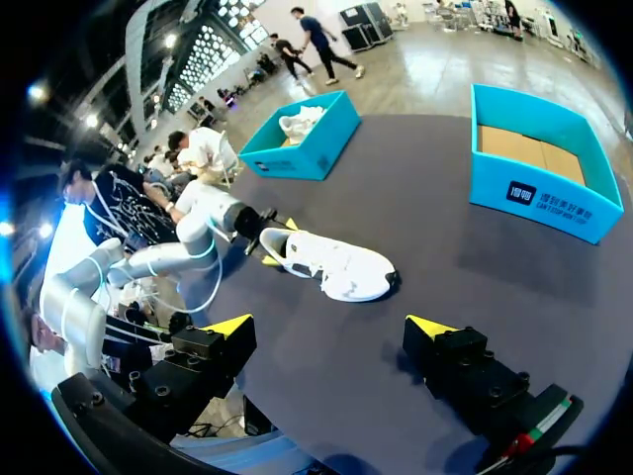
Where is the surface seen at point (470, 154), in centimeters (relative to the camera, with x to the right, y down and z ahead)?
(35.1, -22.2, 40.4)

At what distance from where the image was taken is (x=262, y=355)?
443mm

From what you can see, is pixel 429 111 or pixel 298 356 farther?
pixel 429 111

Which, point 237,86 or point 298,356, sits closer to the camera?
point 298,356

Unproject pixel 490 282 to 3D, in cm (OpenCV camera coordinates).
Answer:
(28.5, 7.0, 28.8)

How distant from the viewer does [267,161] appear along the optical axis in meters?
0.64

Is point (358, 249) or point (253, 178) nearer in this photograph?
point (358, 249)

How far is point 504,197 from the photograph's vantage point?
0.28 meters

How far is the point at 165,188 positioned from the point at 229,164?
4.668ft

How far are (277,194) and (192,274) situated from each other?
0.54m

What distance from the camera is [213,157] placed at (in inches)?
72.64

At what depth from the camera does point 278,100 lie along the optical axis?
12.422 feet

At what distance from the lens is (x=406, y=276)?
0.38m

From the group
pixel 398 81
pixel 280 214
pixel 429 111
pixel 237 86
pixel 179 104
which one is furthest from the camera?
pixel 237 86

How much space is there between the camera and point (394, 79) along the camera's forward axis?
2.18 metres

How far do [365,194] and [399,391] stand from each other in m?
0.44

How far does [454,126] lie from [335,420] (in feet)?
2.60

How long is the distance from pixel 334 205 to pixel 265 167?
0.34m

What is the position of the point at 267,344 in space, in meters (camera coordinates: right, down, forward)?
(-0.154, 0.249, 0.451)

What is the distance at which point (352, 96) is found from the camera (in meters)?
2.39

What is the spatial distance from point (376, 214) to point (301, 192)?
272 mm

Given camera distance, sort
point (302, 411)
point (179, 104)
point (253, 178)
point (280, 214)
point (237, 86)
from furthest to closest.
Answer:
point (237, 86) → point (179, 104) → point (253, 178) → point (280, 214) → point (302, 411)

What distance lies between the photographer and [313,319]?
42.8 cm
